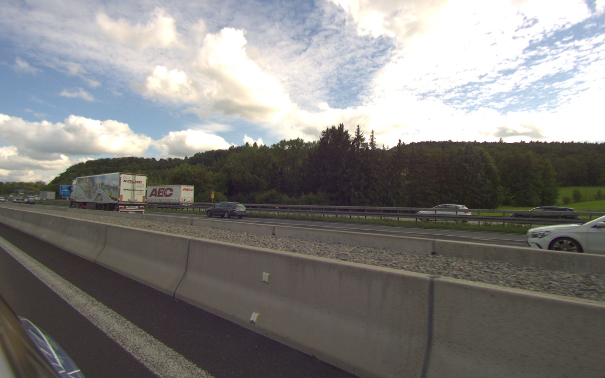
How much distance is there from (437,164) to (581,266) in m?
76.9

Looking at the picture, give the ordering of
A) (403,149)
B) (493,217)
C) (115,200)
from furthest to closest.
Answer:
(403,149) > (115,200) > (493,217)

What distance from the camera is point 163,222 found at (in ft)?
34.0

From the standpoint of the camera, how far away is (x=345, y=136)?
7047 centimetres

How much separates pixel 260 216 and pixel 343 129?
50.4 metres

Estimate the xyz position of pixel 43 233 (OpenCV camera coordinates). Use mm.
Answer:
(-8529, 1496, 10544)

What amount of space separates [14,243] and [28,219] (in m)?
3.66

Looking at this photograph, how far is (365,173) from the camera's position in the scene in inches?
2711

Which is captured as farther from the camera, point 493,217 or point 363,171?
point 363,171

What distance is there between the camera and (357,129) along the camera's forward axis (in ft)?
230

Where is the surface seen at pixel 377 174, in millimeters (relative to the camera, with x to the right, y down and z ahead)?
(18016, -2805, 70650)

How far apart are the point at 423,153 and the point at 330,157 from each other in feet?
73.3

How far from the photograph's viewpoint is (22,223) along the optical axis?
13.5m

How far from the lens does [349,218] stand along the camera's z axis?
27.1 m

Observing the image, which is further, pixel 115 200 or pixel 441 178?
pixel 441 178

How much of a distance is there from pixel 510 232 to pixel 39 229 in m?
22.5

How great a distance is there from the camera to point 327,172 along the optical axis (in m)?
69.6

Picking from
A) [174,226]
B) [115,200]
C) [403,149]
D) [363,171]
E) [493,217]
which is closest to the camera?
[174,226]

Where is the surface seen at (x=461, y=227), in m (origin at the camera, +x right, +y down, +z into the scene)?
(10.30, 2.45, 19.79)

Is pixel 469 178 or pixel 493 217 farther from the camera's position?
pixel 469 178

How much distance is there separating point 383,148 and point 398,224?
51775mm

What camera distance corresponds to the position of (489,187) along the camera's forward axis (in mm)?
72571

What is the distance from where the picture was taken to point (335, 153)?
70.3 m
